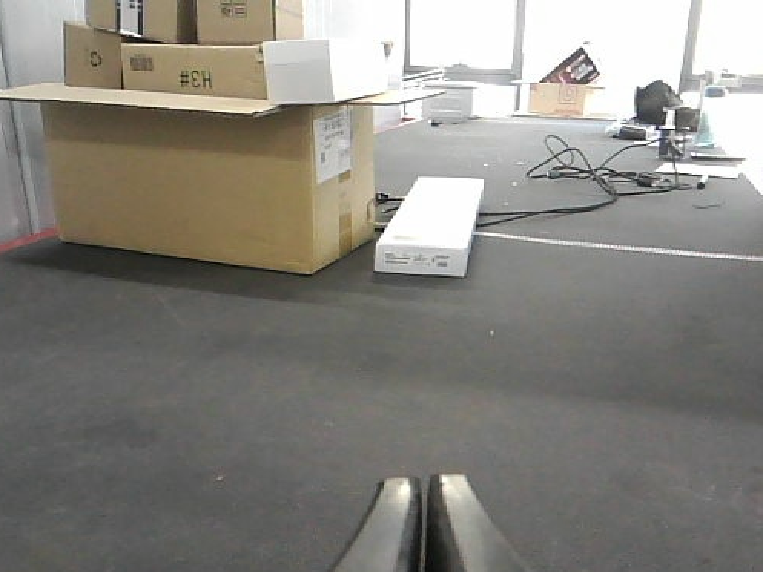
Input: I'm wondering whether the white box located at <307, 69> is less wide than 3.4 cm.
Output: No
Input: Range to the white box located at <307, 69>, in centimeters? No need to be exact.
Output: About 97 cm
